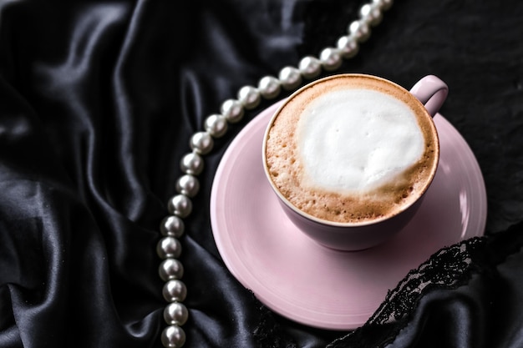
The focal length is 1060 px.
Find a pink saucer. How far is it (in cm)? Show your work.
Location: (316, 264)
Edge pixels: (218, 244), (484, 222)
Size in pixels = √((484 − 218)² + (244 − 222)²) = 267 px
Physical size ≈ 14.2 cm
Depth = focal length × physical size ÷ size in pixels = 1060 × 14.2 ÷ 267 = 56.4 cm
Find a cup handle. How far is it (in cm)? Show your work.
Location: (430, 93)
Edge pixels: (423, 78), (439, 109)
Size in pixels = √((439 − 423)² + (109 − 78)²) = 35 px
Physical size ≈ 1.8 cm
Depth = focal length × physical size ÷ size in pixels = 1060 × 1.8 ÷ 35 = 54.5 cm
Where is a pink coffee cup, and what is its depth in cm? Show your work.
Location: (344, 201)
Edge pixels: (292, 221), (429, 76)
Size in pixels = √((429 − 292)² + (221 − 76)²) = 199 px
Physical size ≈ 10.0 cm
Depth = focal length × physical size ÷ size in pixels = 1060 × 10.0 ÷ 199 = 53.3 cm
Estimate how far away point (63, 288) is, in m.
0.565
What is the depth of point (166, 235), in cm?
60.3
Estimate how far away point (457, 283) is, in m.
0.546
